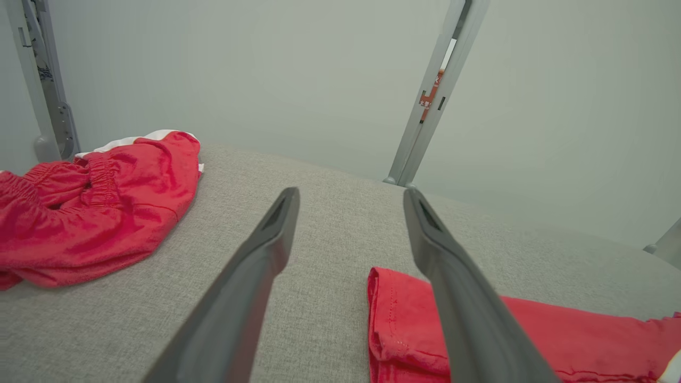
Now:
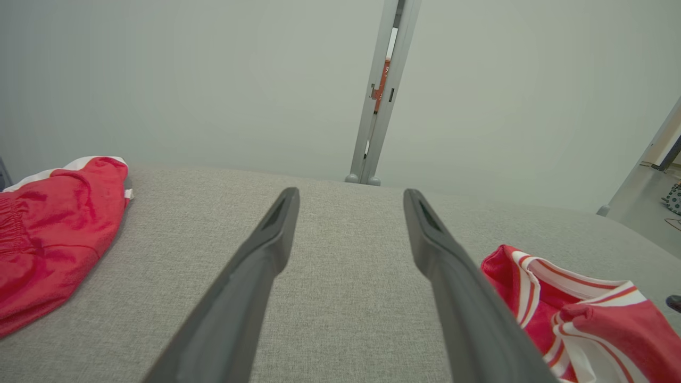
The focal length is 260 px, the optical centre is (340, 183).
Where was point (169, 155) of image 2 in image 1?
[221, 138]
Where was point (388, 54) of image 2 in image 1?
[442, 65]
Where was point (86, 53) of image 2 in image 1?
[161, 35]
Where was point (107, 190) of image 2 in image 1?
[185, 162]
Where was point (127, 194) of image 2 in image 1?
[200, 168]
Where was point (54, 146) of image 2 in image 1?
[119, 117]
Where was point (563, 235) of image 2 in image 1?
[611, 266]
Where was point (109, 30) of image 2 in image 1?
[184, 16]
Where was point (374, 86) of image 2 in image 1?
[425, 93]
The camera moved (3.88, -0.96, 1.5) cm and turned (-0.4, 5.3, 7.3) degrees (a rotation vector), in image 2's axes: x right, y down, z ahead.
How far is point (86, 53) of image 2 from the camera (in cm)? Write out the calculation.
Match in image 1: (161, 35)
Lens distortion: too large to triangulate
Depth by eye: about 56.6 cm
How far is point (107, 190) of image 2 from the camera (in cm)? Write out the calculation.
Match in image 1: (185, 162)
Lens distortion: too large to triangulate
Depth by eye: about 27.2 cm
